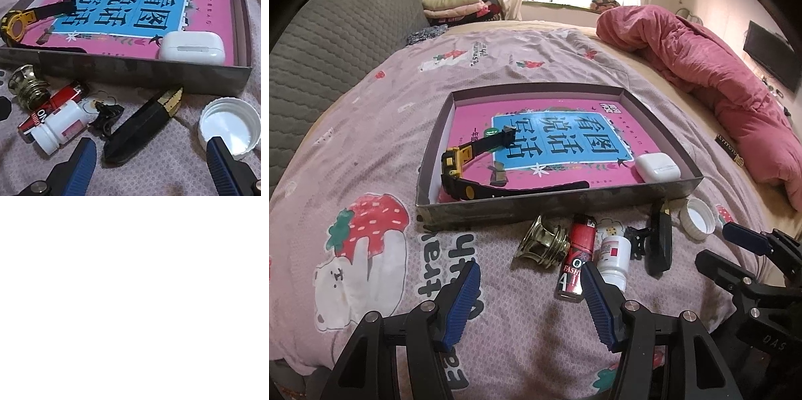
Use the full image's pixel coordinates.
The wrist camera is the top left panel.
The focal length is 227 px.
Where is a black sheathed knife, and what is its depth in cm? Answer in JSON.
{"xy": [144, 124], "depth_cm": 17.1}
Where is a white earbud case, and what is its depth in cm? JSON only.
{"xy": [192, 46], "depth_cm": 19.2}
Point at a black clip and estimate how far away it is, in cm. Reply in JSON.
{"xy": [107, 114], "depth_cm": 18.6}
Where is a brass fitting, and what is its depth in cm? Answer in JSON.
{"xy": [30, 89], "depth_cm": 19.1}
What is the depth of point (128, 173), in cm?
16.0
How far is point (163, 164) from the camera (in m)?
0.164
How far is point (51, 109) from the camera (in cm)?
19.5
